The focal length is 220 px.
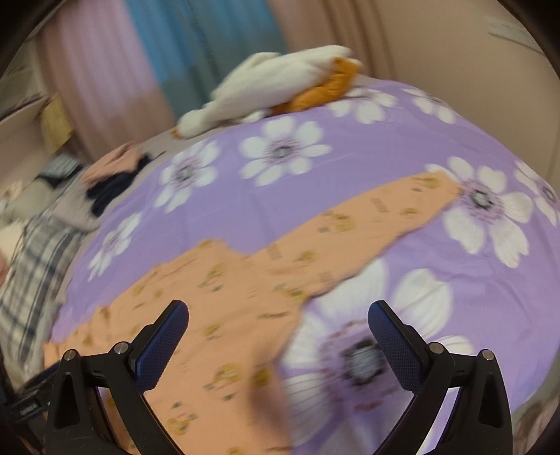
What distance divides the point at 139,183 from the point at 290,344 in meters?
0.735

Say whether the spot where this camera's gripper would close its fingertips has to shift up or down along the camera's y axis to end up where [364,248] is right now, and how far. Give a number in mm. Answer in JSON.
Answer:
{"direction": "up", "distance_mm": 26}

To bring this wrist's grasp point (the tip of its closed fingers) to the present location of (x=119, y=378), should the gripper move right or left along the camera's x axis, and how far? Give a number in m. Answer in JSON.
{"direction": "left", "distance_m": 0.053}

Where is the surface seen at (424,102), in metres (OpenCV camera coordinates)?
(0.450, -0.429, 0.458)

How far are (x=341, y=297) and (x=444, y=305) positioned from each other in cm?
12.4

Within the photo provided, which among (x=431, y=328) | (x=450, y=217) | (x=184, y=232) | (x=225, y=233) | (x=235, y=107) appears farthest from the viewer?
(x=235, y=107)

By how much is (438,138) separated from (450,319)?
44.8 centimetres

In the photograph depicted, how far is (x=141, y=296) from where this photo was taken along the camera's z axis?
0.331m

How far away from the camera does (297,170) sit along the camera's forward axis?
0.449 m

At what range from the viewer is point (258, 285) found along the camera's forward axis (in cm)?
26.6

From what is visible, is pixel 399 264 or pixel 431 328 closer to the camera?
pixel 431 328

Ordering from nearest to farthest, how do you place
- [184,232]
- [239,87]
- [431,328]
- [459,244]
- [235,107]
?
[431,328], [459,244], [184,232], [239,87], [235,107]

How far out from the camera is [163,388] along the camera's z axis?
20.0 centimetres

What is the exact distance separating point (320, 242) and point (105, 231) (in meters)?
0.775

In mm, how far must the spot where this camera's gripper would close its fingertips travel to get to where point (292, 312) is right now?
111

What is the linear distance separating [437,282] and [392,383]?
0.410 ft

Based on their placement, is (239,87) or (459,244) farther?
(239,87)

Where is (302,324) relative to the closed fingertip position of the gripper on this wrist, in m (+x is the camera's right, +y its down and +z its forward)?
(0.025, 0.057, 0.097)

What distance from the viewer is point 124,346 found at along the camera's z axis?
0.061 metres

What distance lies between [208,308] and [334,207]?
237 mm

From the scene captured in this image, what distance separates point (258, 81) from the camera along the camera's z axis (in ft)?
1.649

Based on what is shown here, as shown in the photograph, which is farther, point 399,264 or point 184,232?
point 184,232

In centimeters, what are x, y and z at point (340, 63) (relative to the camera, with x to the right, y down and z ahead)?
(16.2, -47.1, 41.5)

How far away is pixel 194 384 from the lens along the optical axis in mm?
201

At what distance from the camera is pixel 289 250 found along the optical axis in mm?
292

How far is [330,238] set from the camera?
0.289 m

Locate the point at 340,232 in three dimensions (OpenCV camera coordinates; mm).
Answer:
(84, -10, 291)
